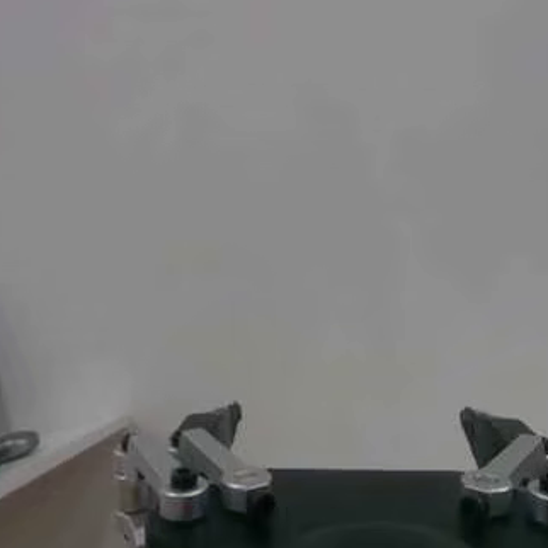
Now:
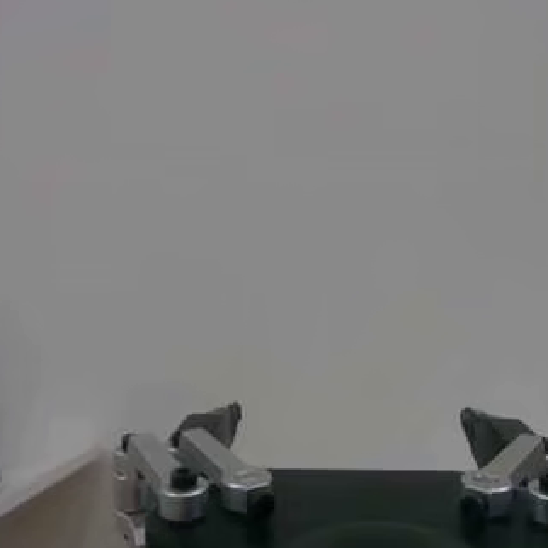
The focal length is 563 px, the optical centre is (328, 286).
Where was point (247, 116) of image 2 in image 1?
[275, 97]
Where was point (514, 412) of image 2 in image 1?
[531, 390]
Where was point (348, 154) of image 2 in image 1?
[373, 135]
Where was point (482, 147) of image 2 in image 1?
[506, 129]
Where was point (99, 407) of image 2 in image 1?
[129, 378]
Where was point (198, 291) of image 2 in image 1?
[225, 268]
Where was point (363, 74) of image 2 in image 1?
[389, 56]
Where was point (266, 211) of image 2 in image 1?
[292, 191]
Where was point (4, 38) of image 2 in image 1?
[40, 19]
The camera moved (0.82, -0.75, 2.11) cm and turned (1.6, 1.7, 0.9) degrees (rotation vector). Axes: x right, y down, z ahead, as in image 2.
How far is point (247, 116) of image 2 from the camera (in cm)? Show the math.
Same point in image 1: (275, 97)
Lens distortion: small
With the camera's turn undone = (275, 97) rotated by (-1.6, -1.7, -0.9) degrees = (256, 115)
Parallax in x = 256 - 247 = 9 px, too small to triangulate
Depth ≈ 72.4 cm
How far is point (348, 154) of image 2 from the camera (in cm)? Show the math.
Same point in image 1: (373, 135)
Lens distortion: small
With the camera's turn undone = (373, 135) rotated by (-1.6, -1.7, -0.9) degrees = (354, 151)
Parallax in x = 354 - 348 = 6 px, too small to triangulate
Depth ≈ 70.8 cm
